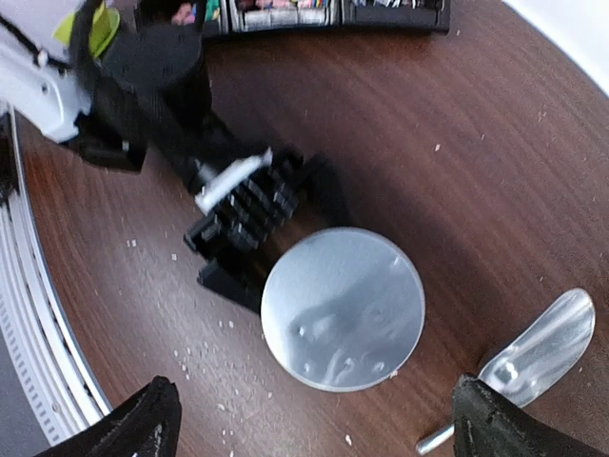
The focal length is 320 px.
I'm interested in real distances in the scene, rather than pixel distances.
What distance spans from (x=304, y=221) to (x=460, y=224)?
0.454ft

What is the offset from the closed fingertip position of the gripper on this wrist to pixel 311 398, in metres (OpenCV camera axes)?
(0.000, 0.087, 0.148)

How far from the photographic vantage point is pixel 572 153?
0.884 feet

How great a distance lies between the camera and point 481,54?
310 millimetres

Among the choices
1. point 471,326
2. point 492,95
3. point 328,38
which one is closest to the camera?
point 471,326

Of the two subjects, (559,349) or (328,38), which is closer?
(559,349)

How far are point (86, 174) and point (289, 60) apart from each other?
0.274 metres

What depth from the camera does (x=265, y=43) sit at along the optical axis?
0.338 m

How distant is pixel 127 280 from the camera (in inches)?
11.05

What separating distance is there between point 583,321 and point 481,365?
96 millimetres

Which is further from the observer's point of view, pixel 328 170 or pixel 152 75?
pixel 328 170

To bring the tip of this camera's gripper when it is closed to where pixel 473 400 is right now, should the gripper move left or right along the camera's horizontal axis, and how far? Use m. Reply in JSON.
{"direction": "right", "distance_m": 0.047}

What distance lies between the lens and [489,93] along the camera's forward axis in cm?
29.5

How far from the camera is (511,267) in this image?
0.250m

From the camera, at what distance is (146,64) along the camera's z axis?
0.513ft

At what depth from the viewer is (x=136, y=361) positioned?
0.260 meters

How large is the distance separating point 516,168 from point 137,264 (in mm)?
385

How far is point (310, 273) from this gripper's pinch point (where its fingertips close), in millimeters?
78

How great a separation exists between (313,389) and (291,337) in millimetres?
116

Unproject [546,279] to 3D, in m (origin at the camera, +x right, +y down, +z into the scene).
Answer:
(0.222, 0.050, 0.243)

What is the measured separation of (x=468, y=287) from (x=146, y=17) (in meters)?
0.461

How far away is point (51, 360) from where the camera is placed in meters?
0.264

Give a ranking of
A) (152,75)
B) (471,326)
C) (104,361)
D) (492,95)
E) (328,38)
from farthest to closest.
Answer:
(328,38)
(492,95)
(104,361)
(471,326)
(152,75)

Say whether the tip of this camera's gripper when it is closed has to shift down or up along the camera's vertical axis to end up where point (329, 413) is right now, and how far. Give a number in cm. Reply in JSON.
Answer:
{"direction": "down", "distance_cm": 10.0}

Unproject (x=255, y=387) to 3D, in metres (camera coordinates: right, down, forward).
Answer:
(-0.045, 0.136, 0.246)

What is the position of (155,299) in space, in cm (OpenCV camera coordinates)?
(-14.3, 6.8, 27.3)

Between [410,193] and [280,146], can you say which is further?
[280,146]
